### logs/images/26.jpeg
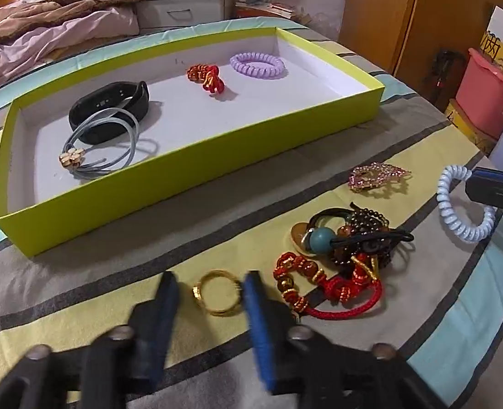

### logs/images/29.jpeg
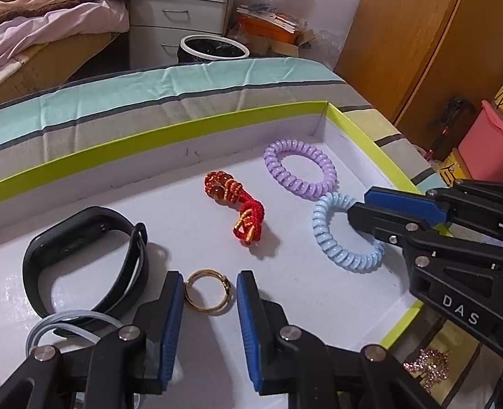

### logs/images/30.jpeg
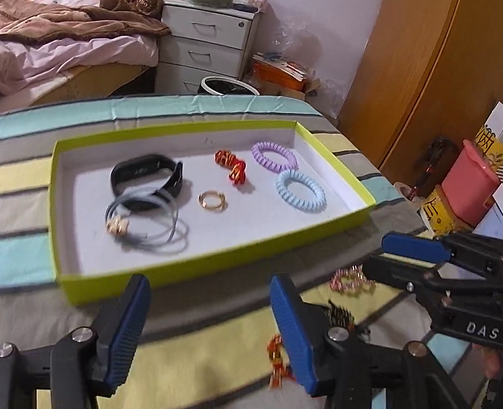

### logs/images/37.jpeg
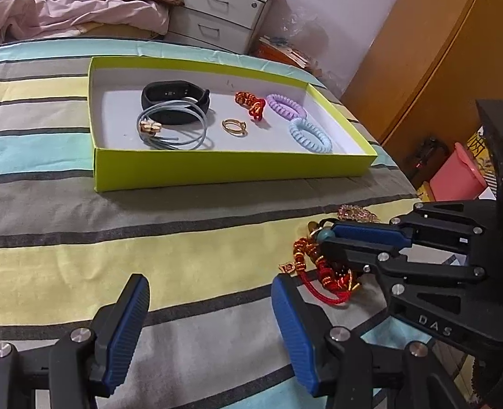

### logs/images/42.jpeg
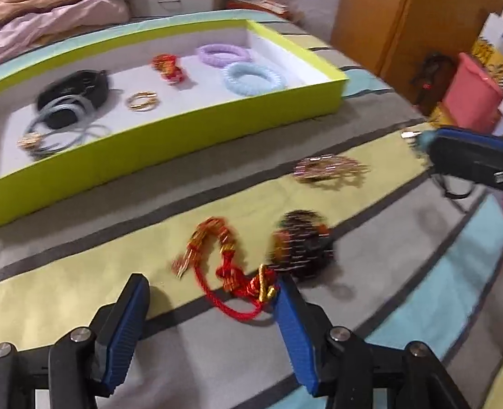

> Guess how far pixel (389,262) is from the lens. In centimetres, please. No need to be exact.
15 centimeters.
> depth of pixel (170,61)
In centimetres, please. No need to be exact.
20 centimeters.
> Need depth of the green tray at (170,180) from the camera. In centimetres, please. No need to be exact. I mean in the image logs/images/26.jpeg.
14 centimeters.
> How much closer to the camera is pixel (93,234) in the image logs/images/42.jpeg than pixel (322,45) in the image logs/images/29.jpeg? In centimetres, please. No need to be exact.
122 centimeters.
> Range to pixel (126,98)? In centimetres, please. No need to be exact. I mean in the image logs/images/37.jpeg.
23 centimeters.
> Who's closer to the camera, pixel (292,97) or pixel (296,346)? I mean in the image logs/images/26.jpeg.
Pixel (296,346).
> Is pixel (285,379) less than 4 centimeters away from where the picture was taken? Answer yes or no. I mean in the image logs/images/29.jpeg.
No.
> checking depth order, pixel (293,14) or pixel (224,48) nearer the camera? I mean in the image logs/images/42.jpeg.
Pixel (224,48).
